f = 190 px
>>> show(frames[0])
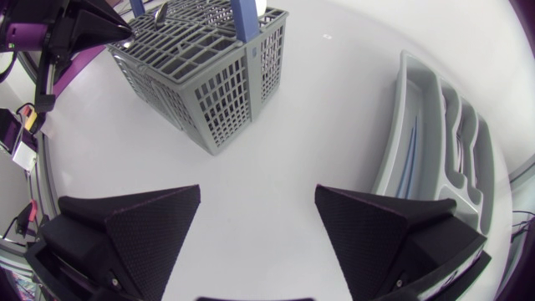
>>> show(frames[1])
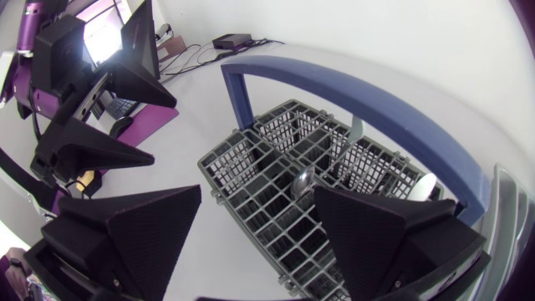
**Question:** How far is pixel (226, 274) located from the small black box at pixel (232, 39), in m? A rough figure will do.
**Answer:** Looks like 0.94 meters.

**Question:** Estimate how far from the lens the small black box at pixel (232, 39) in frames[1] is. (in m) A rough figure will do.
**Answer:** Roughly 0.85 meters.

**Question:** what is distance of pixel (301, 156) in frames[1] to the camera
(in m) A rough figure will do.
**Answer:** It's about 0.18 meters away.

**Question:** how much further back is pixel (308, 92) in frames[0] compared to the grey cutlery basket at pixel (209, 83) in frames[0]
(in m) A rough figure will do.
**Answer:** Pixel (308, 92) in frames[0] is 0.13 meters farther back.

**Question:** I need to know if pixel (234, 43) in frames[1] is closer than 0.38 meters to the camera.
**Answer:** No.

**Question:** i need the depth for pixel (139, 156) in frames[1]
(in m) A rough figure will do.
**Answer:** Somewhere near 0.12 meters.

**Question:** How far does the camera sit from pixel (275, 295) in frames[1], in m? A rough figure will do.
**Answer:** That's 0.18 meters.

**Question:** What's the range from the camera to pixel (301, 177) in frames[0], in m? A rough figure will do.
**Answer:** Close to 0.21 meters.

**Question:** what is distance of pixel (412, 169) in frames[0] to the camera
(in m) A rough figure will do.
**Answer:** Maybe 0.20 meters.

